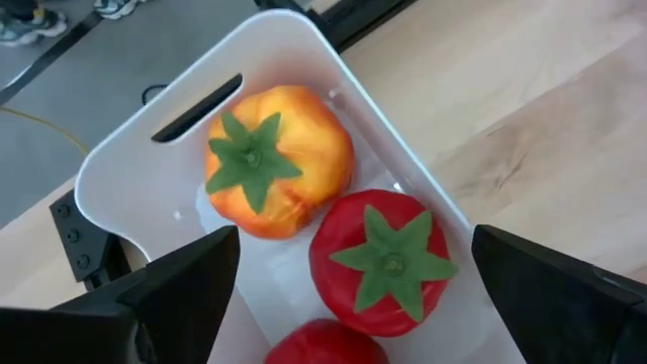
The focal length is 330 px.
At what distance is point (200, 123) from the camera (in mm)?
172

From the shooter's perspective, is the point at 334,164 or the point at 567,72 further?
the point at 567,72

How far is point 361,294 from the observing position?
13.0 cm

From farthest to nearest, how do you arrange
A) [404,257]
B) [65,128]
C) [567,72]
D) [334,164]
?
[65,128] → [567,72] → [334,164] → [404,257]

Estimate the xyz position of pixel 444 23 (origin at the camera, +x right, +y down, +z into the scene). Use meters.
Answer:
(0.074, -0.102, 0.205)

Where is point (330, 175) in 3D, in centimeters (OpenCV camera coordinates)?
(0.2, -0.5, 15.0)

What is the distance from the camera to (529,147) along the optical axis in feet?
0.610

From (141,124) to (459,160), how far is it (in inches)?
6.85

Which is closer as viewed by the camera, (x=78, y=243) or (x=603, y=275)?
(x=603, y=275)

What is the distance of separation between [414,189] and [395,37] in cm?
10.1

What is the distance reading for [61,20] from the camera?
1.457 metres

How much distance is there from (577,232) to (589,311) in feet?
0.453

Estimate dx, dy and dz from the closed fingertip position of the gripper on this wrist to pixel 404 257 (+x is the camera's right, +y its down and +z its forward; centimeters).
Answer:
(2.0, 0.9, 1.8)

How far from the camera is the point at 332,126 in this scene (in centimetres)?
15.7

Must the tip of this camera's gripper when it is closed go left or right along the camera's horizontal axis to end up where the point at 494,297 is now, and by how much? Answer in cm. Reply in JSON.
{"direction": "right", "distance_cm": 3.9}

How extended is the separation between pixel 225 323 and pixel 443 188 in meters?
0.147

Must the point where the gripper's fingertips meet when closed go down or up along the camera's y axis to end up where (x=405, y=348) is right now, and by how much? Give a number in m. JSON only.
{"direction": "down", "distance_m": 0.075}

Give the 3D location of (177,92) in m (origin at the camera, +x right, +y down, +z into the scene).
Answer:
(-0.071, -0.044, 0.155)

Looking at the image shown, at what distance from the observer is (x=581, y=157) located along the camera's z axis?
17.9 cm

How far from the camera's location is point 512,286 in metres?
0.087

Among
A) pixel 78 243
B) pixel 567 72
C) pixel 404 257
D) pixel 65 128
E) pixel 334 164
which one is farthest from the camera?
pixel 65 128

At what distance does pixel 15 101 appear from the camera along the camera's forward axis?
58.60 inches

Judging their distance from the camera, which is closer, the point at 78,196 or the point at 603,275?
the point at 603,275

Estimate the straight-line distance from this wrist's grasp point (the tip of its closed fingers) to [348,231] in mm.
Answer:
29

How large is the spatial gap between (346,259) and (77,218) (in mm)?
198

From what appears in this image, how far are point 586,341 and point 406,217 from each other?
74 mm

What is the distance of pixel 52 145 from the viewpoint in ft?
4.565
